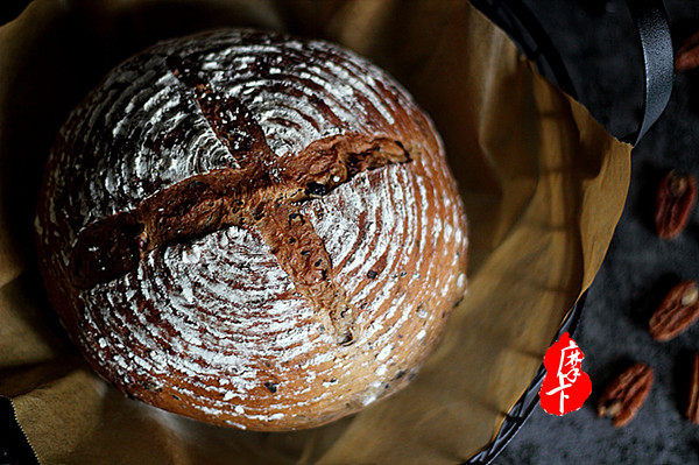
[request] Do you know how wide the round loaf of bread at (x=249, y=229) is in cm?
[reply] 20.5 centimeters
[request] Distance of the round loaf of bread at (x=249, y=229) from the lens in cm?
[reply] 43.1 centimeters
